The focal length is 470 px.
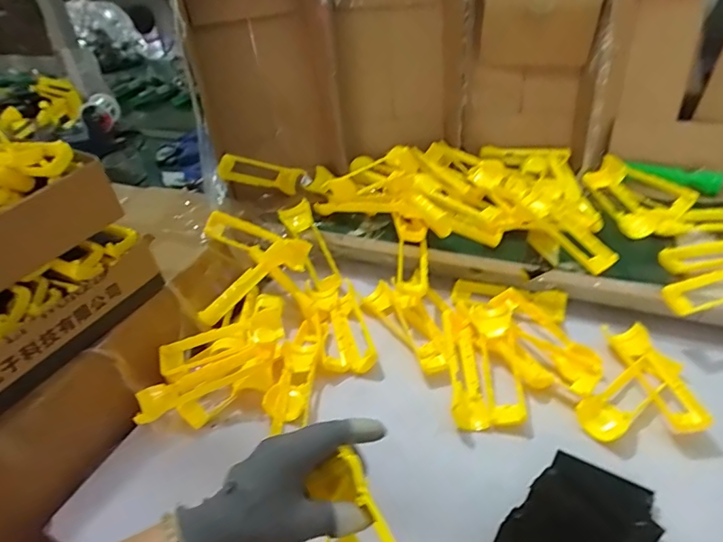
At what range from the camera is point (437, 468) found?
54.8 centimetres

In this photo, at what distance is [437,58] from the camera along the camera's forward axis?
0.955 meters

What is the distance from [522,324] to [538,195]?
0.680 feet

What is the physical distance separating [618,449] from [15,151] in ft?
2.428

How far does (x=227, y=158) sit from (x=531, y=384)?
58.9 centimetres

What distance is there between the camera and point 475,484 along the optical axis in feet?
1.742

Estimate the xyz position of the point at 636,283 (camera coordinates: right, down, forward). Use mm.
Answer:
(378, 17, 649)

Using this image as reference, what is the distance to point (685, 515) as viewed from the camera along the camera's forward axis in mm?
471

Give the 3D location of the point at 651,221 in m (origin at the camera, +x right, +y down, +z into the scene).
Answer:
(0.451, -0.078, 0.734)

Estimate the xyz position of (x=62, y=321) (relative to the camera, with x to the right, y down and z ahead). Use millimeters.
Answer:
(-331, 56, 522)

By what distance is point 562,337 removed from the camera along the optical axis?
0.634m

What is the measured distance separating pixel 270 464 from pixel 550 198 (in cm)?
59.8

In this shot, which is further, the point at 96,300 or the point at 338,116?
the point at 338,116

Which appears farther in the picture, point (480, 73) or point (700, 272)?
point (480, 73)

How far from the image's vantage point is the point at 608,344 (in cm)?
64.3

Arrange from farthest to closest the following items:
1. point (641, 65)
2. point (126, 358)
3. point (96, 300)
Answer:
point (641, 65)
point (126, 358)
point (96, 300)

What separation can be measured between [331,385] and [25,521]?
358 mm

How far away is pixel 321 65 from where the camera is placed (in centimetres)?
87.2

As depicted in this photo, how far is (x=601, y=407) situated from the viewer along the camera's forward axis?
0.560m

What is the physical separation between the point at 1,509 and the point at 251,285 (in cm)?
38.4

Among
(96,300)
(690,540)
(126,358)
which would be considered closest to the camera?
(690,540)

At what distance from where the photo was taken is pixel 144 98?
5.020 feet

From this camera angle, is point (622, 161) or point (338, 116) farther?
point (338, 116)
